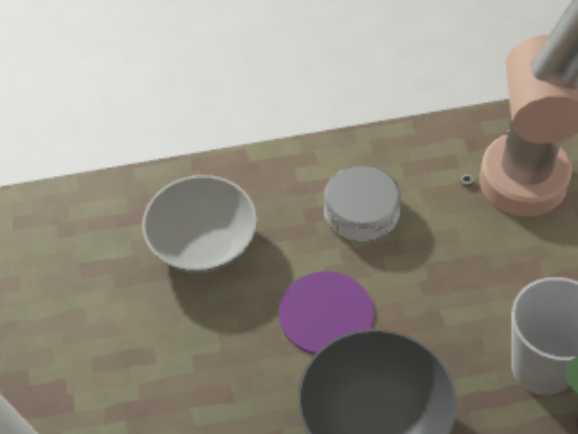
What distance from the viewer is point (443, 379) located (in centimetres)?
110.7

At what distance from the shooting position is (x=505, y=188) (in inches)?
49.27

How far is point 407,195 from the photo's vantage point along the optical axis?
1.293 meters

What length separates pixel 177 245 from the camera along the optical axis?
1257 mm

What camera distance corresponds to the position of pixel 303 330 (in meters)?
1.192

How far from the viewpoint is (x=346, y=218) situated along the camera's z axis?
1234 millimetres

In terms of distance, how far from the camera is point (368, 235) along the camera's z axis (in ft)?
4.078

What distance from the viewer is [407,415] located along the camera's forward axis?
1.133 metres

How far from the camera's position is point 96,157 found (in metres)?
2.158

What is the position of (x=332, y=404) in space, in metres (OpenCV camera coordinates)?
(0.044, 0.189, 1.137)
